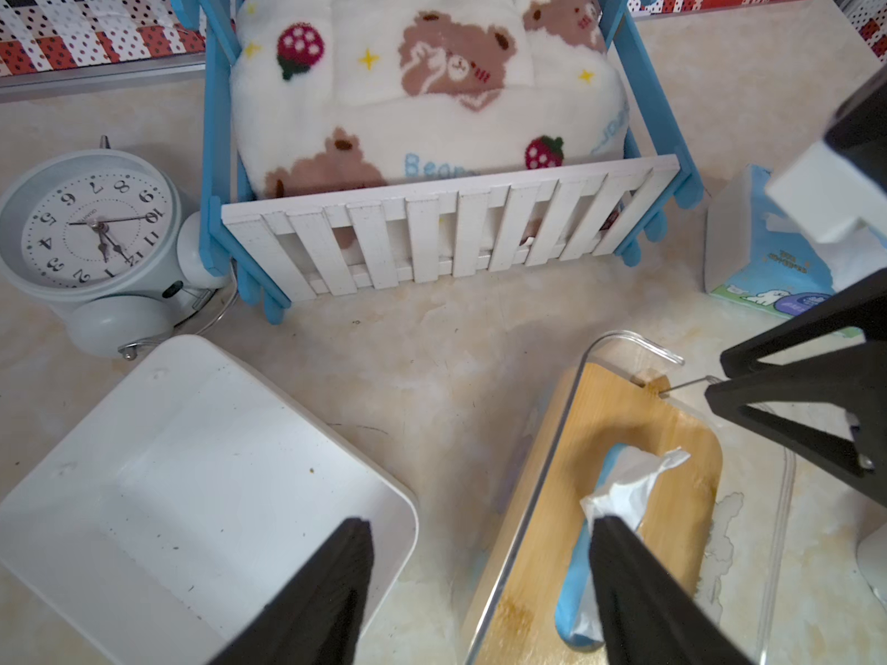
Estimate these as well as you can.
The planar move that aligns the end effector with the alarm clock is 24.7 centimeters left and 2.7 centimeters up.
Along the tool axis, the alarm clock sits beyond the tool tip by 17.5 centimeters.
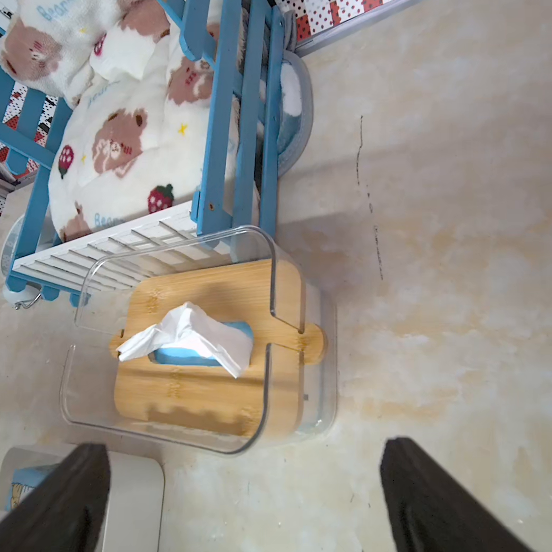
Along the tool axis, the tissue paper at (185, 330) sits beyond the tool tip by 13.1 centimeters.
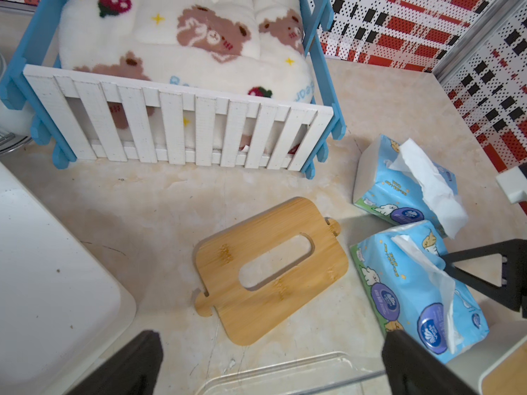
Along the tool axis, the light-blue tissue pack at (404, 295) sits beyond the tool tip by 12.5 centimeters.
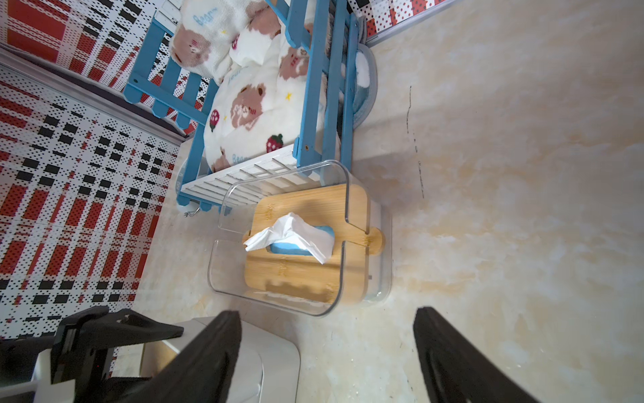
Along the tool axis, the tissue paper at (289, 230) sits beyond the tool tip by 11.9 centimeters.
